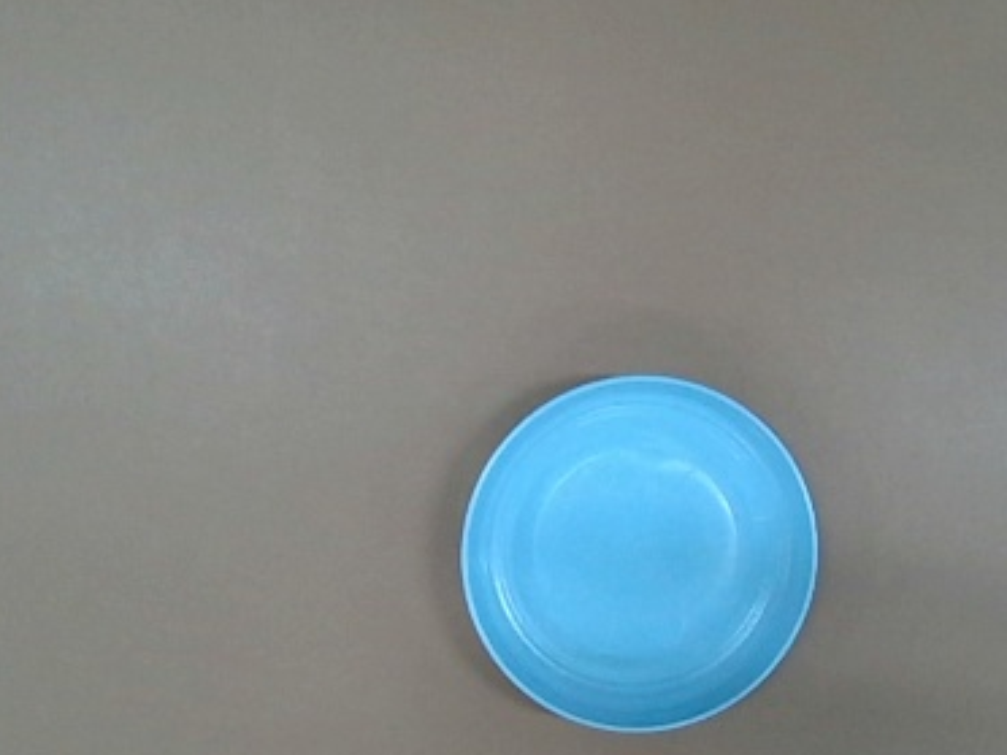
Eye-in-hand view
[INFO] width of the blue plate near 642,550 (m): 0.201
